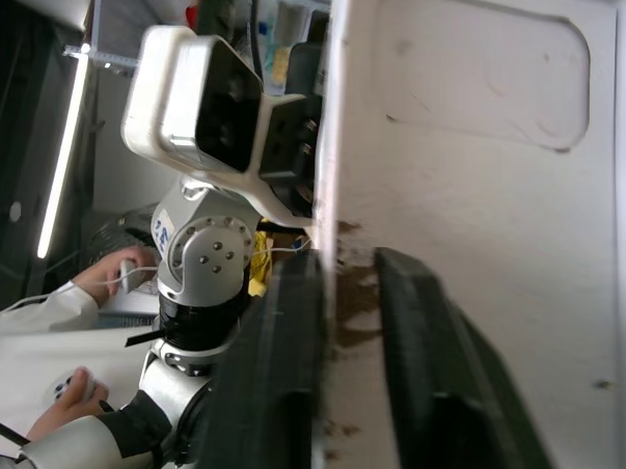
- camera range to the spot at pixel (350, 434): 9.1 cm
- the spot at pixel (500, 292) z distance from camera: 10.5 cm
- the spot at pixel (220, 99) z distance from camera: 14.5 cm
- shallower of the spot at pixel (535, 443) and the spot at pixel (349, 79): The spot at pixel (535, 443)
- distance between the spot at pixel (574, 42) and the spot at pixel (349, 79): 7.1 cm
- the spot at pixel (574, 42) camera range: 12.0 cm
